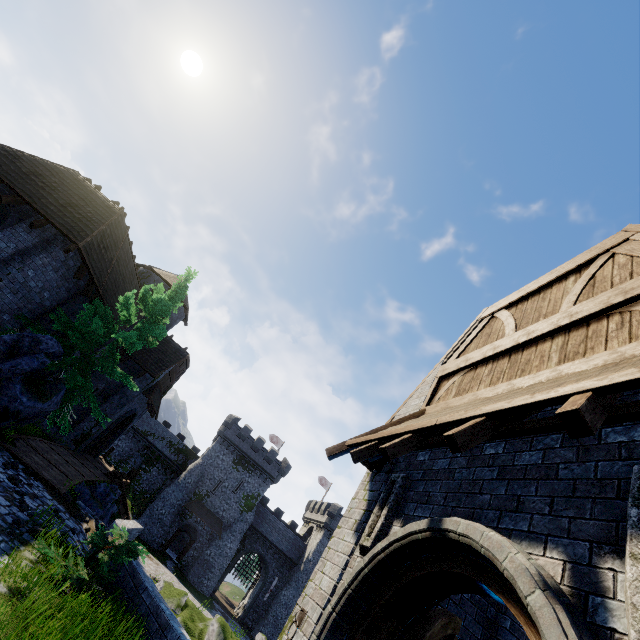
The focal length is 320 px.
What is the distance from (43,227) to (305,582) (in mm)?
48168

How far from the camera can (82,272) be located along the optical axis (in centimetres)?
1302

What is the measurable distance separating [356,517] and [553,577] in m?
3.62

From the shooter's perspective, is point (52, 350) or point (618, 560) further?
point (52, 350)

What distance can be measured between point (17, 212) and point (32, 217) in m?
0.72

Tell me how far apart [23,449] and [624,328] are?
17.1m

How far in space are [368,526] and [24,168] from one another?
17.9 m

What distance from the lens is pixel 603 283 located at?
4.82 metres

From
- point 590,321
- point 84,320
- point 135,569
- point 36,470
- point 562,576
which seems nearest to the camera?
point 562,576

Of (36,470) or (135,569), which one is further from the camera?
(36,470)

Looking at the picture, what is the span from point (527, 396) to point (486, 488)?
1497mm

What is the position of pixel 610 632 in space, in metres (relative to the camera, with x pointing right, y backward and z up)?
(1.91, -2.11, -2.06)

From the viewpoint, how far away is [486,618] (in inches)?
222

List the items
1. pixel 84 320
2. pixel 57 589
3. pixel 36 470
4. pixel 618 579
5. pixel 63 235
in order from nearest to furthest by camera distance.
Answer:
pixel 618 579
pixel 57 589
pixel 36 470
pixel 63 235
pixel 84 320

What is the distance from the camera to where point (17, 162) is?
43.1ft

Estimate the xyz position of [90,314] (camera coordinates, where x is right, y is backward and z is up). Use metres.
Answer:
(-9.03, -12.59, 0.22)

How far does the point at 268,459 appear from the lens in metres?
45.6

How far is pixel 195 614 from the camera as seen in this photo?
1753cm

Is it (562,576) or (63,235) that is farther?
(63,235)

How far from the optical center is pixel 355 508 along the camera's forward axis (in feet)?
19.5

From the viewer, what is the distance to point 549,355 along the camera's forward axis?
466 cm

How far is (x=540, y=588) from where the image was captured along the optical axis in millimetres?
2395

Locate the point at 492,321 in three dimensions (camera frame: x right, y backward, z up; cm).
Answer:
(380, -705, -3)
